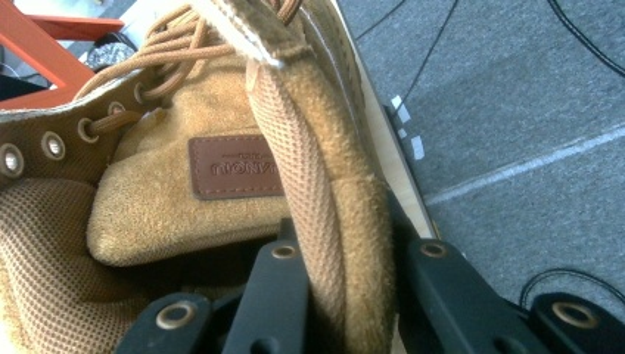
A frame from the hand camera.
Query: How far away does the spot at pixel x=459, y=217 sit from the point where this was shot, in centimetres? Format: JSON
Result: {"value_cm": 89.9}
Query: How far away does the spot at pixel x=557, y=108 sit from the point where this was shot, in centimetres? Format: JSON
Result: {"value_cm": 78.6}
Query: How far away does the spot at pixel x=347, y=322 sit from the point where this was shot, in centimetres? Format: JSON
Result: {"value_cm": 6.4}
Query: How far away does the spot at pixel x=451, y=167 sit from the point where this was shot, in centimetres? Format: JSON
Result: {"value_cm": 90.7}
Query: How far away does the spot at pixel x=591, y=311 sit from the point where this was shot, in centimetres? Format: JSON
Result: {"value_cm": 5.4}
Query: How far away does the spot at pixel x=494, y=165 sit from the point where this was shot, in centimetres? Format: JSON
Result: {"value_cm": 85.6}
